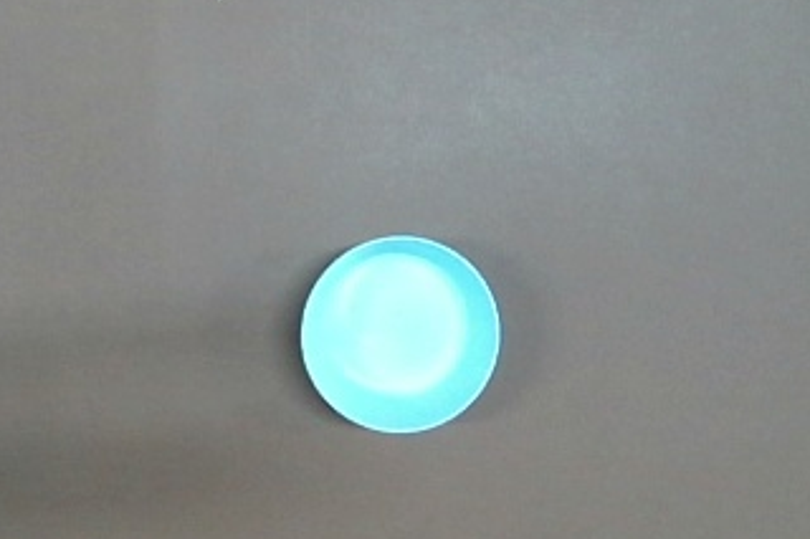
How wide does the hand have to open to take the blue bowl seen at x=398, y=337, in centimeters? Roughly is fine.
12 cm
